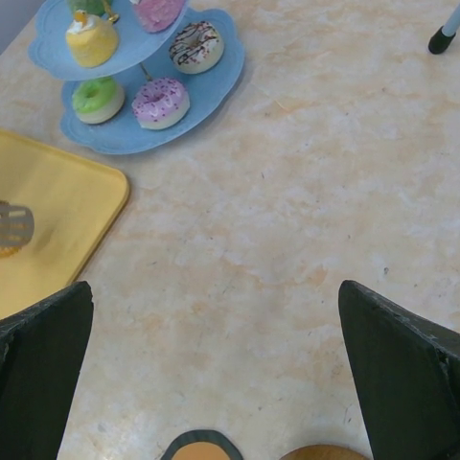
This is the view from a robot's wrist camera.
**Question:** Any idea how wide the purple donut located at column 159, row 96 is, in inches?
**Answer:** 2.6 inches

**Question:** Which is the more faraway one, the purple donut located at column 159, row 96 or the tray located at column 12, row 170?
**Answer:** the tray

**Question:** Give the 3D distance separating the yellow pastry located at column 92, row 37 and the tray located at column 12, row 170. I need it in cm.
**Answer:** 23.3 centimetres

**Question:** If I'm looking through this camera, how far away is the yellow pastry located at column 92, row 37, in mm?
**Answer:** 428 millimetres

